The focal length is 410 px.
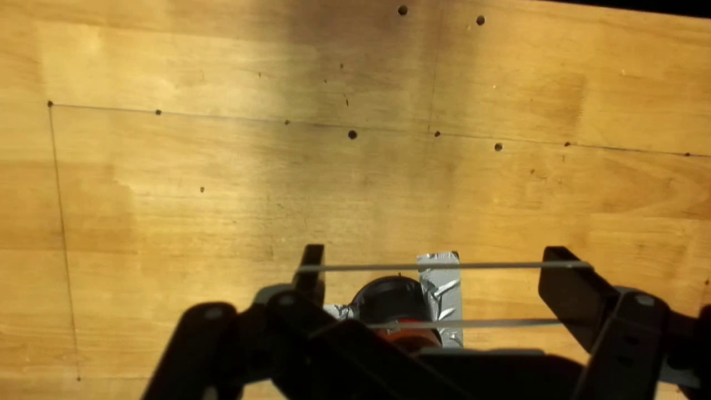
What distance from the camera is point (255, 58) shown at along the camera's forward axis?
405 mm

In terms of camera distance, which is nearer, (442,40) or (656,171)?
(442,40)

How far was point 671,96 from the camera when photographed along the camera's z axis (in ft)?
1.468

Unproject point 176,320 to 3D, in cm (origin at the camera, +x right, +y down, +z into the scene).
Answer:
(-20.2, 13.3, 45.7)

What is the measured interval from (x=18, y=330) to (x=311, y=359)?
515mm

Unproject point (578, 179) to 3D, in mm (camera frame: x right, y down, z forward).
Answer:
(250, -25, 461)

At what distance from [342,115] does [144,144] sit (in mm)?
204

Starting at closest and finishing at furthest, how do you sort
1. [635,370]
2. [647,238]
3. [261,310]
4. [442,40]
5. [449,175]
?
[635,370], [261,310], [442,40], [449,175], [647,238]

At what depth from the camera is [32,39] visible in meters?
0.386

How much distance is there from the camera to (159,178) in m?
0.423

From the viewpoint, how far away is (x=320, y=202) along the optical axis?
0.442 meters

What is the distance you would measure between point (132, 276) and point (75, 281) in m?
0.060

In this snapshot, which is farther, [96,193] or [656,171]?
[656,171]

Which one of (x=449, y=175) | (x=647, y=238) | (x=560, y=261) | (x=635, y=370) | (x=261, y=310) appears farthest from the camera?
(x=647, y=238)

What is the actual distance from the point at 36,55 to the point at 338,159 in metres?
0.304

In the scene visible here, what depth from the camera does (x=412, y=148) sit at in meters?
0.438

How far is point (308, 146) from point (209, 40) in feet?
0.458

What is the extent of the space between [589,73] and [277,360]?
1.498 feet

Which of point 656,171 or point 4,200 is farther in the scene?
point 656,171

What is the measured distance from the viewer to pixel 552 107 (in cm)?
44.0

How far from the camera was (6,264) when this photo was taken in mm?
431

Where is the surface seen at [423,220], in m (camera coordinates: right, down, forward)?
(0.074, 0.021, 0.457)

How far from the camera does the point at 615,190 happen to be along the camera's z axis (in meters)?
0.468
